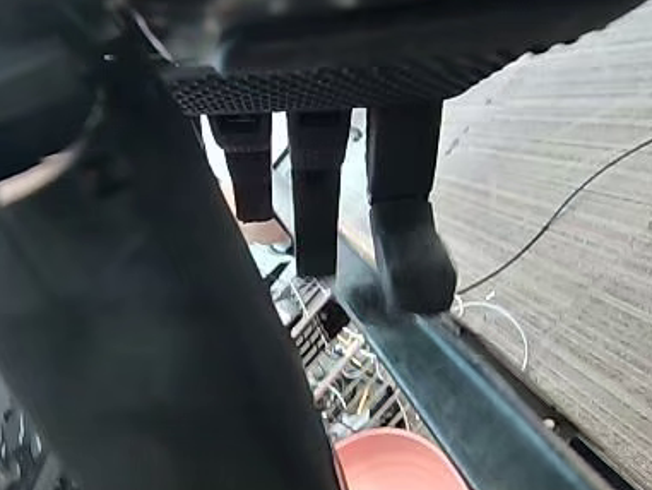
Find the depth of the spot at pixel [575, 293]. I need it in cm.
98.8
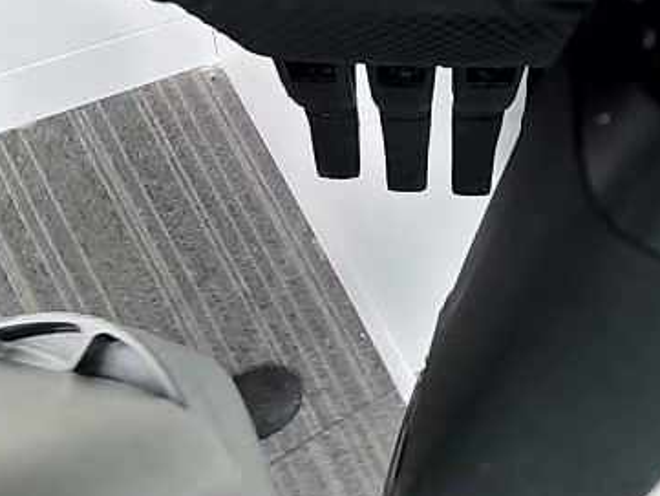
Find the depth of the spot at pixel [79, 96]. I need it in cm.
64.4
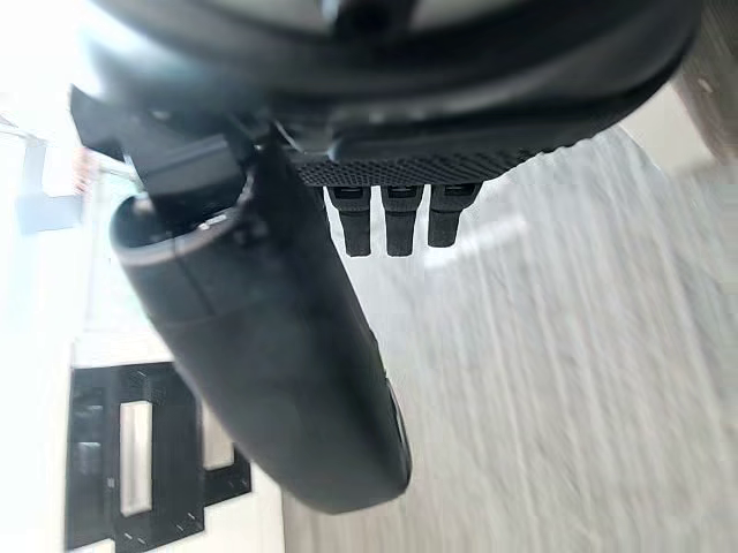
Find the depth of the spot at pixel [407, 156]. I need it in cm.
6.0
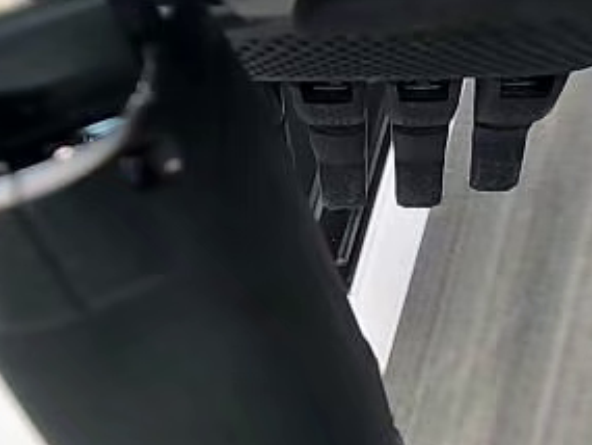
Find the depth of the spot at pixel [187, 159]. I need it in cm.
5.2
